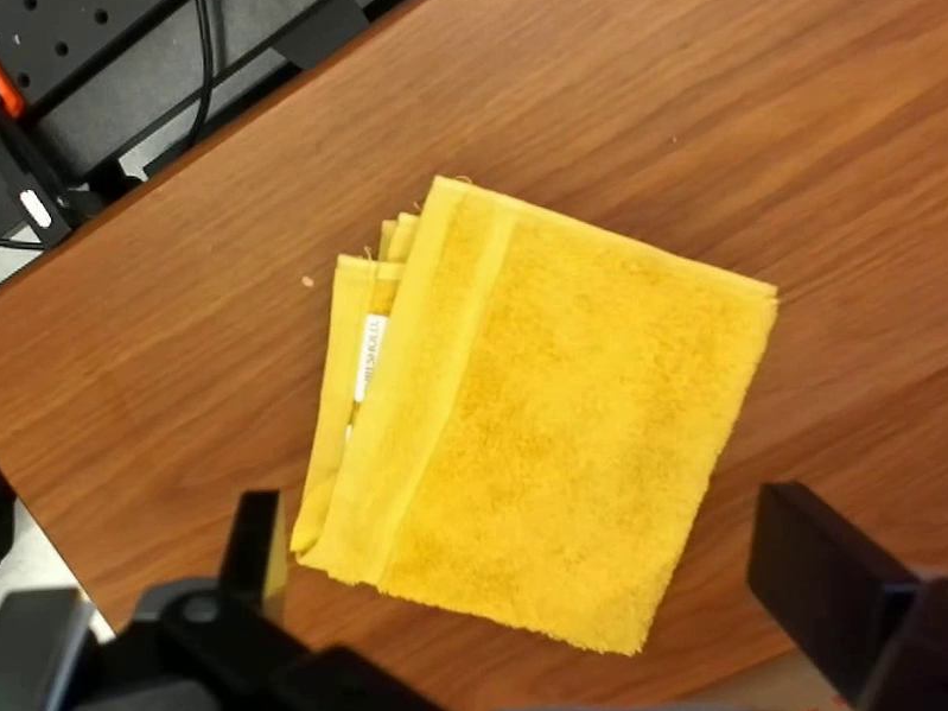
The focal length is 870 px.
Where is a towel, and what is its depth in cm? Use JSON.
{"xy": [551, 408], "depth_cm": 39.5}
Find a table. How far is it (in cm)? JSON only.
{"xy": [147, 383], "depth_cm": 43.2}
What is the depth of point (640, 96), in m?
0.369
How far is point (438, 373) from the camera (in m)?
0.394
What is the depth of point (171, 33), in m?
0.425
